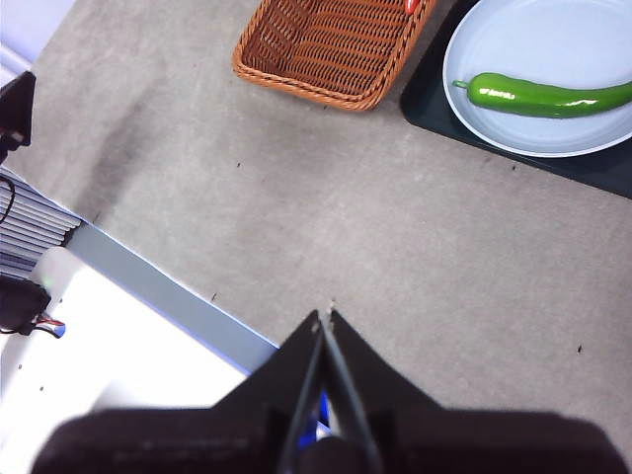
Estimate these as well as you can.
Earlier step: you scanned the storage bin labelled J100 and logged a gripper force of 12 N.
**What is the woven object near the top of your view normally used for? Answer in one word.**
Storage

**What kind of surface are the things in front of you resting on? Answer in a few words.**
A flat, grey, speckled surface

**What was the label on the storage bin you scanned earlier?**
J100

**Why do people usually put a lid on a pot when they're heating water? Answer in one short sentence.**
A lid keeps the heat in so the water boils faster.

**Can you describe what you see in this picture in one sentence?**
A gripper is above a grey surface with a brown wicker basket and a long green pepper on a pale plate, which sits on a dark tray.

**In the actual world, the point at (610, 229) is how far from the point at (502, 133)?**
The vector from the point at (610, 229) to the point at (502, 133) has a length of 4.9 in.

